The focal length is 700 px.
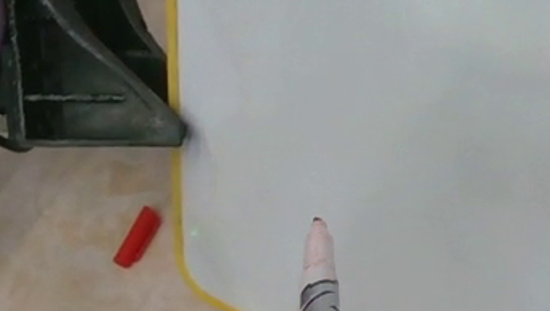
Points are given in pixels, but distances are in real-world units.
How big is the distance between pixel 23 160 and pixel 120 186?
0.089 meters

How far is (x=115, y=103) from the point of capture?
0.347 meters

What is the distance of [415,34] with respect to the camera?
0.266m

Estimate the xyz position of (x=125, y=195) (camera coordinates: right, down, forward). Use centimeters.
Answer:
(-10.1, 2.8, 48.7)

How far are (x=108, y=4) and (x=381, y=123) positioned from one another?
0.186m

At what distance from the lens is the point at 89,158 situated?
20.27 inches

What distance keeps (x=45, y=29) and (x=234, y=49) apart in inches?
3.80

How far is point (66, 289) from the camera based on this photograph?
1.503 ft

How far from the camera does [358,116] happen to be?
0.294 meters

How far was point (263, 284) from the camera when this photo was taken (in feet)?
1.202

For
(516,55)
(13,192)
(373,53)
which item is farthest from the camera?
(13,192)

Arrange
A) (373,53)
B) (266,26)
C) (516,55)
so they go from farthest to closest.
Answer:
(266,26) > (373,53) > (516,55)

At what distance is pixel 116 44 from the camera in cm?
39.3

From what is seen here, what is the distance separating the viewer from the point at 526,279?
269 mm

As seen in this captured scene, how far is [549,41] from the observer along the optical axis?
235mm

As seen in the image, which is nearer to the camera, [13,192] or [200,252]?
[200,252]

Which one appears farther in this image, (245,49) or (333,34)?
(245,49)

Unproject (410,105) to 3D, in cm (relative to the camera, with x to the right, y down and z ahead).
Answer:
(5.4, -2.0, 27.7)

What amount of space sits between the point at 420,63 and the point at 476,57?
0.91 inches

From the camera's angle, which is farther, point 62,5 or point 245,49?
point 62,5

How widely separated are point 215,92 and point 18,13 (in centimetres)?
10.0

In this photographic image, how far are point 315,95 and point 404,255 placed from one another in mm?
80

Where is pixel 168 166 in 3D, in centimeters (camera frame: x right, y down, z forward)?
(-7.2, 0.9, 49.0)
